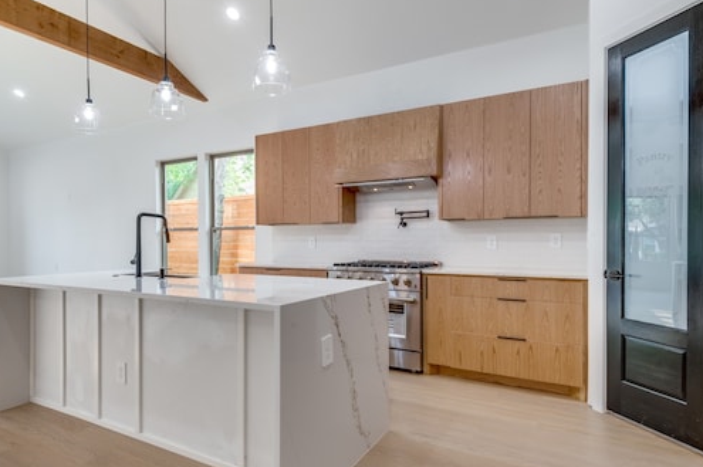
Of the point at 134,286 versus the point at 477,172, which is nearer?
the point at 134,286

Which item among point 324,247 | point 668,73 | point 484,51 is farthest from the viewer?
point 324,247

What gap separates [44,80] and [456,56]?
5.48 meters

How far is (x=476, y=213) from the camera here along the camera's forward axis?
374 cm

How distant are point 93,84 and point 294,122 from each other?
2.95m

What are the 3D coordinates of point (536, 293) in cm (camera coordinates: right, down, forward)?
(136, 45, 325)

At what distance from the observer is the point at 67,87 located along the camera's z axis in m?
6.03

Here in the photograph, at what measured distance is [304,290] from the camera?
2127 mm

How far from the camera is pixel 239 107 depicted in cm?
563

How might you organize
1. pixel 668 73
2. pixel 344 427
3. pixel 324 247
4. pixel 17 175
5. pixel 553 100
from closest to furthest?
pixel 344 427, pixel 668 73, pixel 553 100, pixel 324 247, pixel 17 175

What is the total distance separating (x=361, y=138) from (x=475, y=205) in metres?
1.26

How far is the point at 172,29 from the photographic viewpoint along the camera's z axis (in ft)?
15.8

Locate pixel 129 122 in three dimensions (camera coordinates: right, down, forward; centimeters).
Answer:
(-338, -167, 662)

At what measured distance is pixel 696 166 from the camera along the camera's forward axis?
2.40m

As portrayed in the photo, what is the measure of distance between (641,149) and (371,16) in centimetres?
250

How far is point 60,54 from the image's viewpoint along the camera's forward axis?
5.42 m

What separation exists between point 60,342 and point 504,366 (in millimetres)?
3181

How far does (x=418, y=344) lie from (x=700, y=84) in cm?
249

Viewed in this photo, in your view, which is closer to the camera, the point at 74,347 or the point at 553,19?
the point at 74,347

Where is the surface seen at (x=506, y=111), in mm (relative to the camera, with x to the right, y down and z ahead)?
(1244, -977, 3627)

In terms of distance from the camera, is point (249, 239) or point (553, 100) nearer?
point (553, 100)

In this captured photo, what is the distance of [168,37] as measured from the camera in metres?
4.95

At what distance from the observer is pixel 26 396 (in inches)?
116
